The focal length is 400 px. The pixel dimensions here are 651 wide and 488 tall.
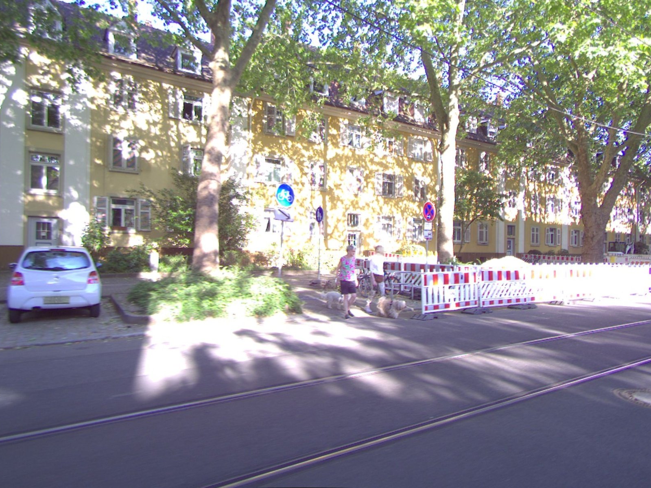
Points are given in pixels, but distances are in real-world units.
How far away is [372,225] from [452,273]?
715 inches

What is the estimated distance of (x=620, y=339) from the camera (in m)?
6.98

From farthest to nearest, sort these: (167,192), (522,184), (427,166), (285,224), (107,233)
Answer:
(522,184)
(427,166)
(285,224)
(167,192)
(107,233)

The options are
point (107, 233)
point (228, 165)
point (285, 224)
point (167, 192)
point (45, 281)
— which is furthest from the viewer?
point (285, 224)

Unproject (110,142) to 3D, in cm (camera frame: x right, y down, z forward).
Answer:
(-1067, -485, 1937)

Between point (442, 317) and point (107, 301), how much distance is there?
805cm

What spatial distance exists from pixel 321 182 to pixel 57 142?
14.3 metres

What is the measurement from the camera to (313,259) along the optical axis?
70.8 feet

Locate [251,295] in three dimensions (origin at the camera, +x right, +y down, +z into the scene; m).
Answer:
(-1.68, 1.13, 9.03)

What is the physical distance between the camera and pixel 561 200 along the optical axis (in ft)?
137

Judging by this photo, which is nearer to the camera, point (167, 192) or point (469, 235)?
point (167, 192)

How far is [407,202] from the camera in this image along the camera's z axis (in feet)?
98.2

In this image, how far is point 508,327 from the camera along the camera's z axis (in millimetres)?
7868

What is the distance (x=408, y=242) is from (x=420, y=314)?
18081mm

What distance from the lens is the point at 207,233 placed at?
1004 cm

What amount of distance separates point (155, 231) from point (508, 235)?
30.4 meters

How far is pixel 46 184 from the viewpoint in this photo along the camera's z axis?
20295 millimetres

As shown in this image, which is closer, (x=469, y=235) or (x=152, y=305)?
(x=152, y=305)

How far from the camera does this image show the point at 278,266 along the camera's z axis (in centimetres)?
2032

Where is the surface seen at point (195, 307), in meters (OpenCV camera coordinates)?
(-2.72, 1.28, 8.25)

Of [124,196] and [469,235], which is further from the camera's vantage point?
[469,235]

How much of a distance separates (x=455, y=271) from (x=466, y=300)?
0.81m

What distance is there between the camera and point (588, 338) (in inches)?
278
